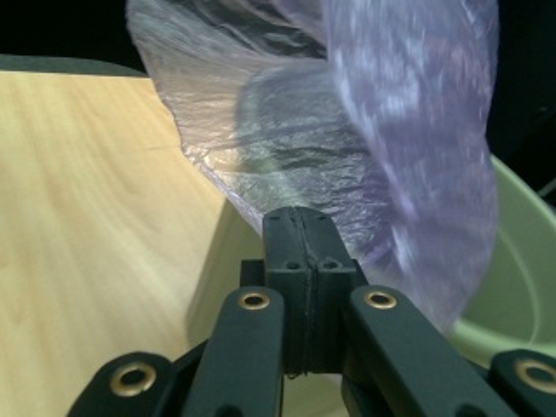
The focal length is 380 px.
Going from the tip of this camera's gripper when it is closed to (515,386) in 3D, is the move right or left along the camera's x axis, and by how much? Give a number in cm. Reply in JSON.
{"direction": "right", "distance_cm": 2.9}

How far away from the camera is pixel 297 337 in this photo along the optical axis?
0.081 m

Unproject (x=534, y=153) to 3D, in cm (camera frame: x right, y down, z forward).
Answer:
(103.4, -22.2, 156.3)

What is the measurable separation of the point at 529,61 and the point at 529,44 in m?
0.080

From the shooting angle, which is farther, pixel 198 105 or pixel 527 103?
pixel 527 103

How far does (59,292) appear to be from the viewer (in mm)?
275

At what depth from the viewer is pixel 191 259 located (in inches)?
13.76

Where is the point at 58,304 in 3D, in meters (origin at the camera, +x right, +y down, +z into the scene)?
(-0.162, 0.071, 0.269)

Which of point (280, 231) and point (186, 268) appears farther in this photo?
point (186, 268)

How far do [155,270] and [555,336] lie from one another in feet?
0.913

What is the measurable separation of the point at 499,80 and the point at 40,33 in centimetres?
172.8

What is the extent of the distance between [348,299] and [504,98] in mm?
1826

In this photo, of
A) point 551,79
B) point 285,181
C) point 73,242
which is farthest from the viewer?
point 551,79

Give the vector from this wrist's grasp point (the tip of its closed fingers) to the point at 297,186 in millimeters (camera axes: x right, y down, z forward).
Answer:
(3, -17, 28)

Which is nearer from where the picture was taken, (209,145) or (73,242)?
(209,145)

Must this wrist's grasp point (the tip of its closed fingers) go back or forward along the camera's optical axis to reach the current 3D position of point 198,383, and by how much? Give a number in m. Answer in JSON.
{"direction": "back", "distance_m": 0.062}

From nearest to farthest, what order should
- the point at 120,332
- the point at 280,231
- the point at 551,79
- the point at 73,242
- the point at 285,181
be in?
the point at 280,231 → the point at 285,181 → the point at 120,332 → the point at 73,242 → the point at 551,79

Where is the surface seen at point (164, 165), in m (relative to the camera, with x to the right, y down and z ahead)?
(-0.130, -0.048, 0.423)

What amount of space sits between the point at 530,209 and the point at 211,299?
22.2 centimetres

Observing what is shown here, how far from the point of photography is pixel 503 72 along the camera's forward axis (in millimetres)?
1616

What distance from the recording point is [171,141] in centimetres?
45.8

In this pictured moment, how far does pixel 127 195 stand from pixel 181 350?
0.166 m

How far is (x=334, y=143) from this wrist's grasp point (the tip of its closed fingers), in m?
0.052

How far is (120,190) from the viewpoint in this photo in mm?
370

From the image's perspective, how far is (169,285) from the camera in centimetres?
32.0

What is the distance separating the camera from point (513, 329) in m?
0.224

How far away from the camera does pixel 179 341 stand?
0.290 m
